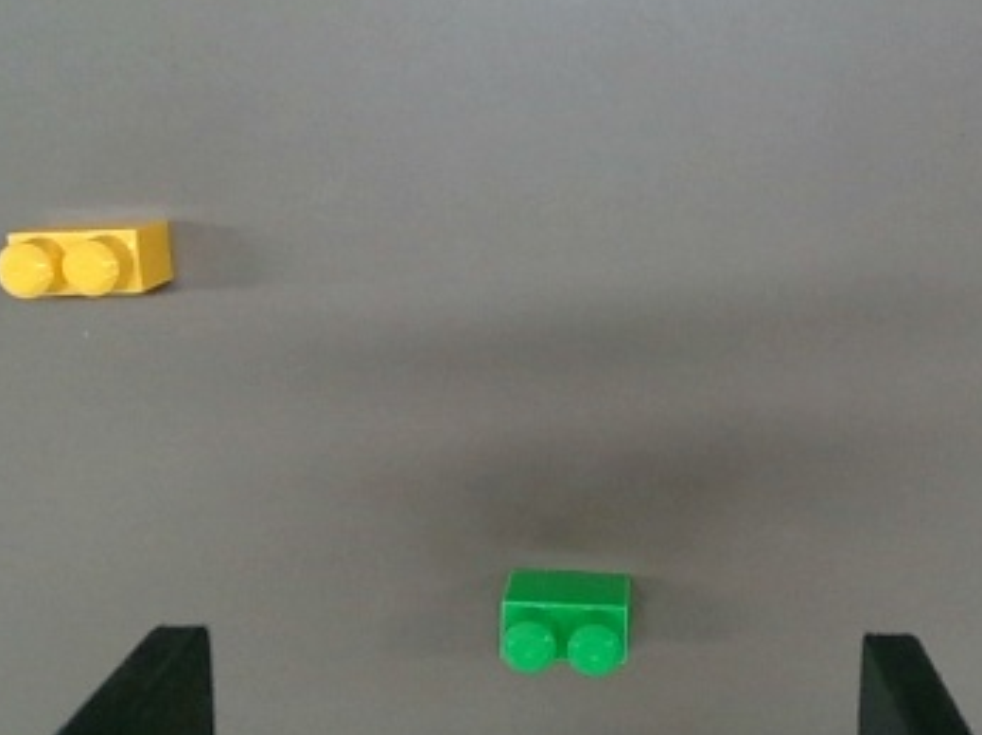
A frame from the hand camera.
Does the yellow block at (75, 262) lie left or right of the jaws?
left
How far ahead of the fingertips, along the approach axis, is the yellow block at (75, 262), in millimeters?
343 mm
